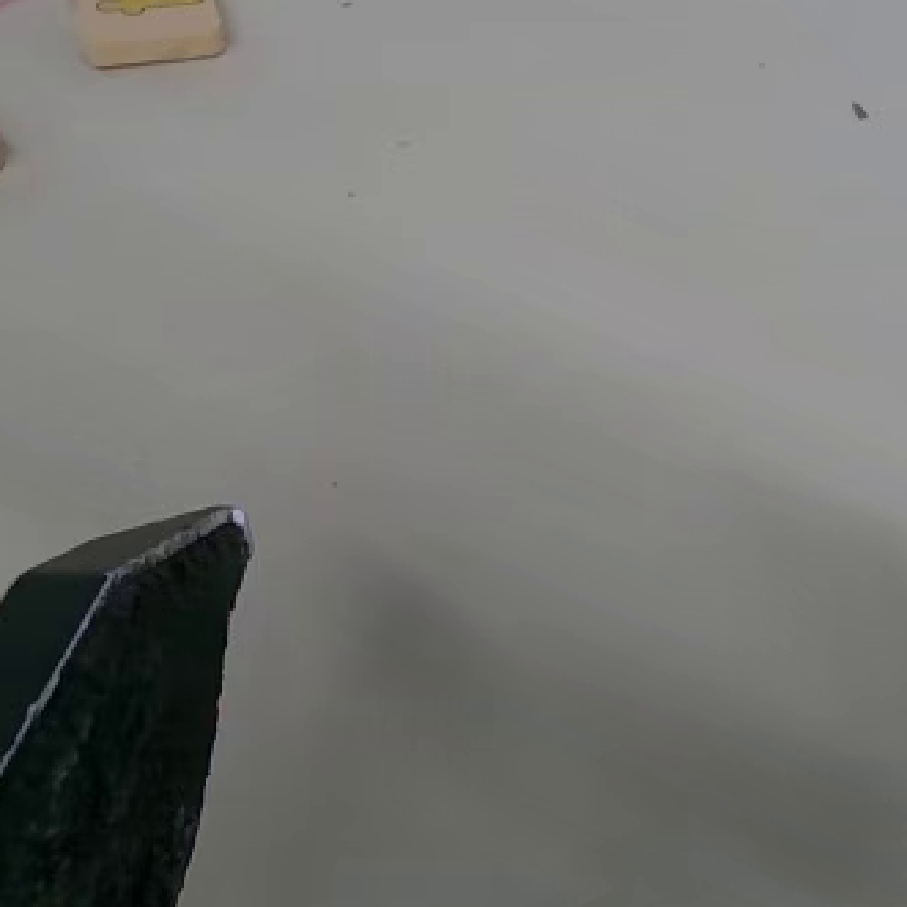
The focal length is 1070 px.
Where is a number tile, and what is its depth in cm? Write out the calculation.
Position in the image: (143, 6)
Endpoints: (73, 16), (215, 2)
Size in pixels = √((215 − 73)² + (16 − 2)²) = 143 px
True size ≈ 2.7 cm
Distance from the camera = focal length × true size ÷ size in pixels = 1070 × 2.7 ÷ 143 = 20.2 cm
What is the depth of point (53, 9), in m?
0.21
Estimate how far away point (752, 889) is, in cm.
10.7
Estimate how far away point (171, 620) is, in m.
0.08
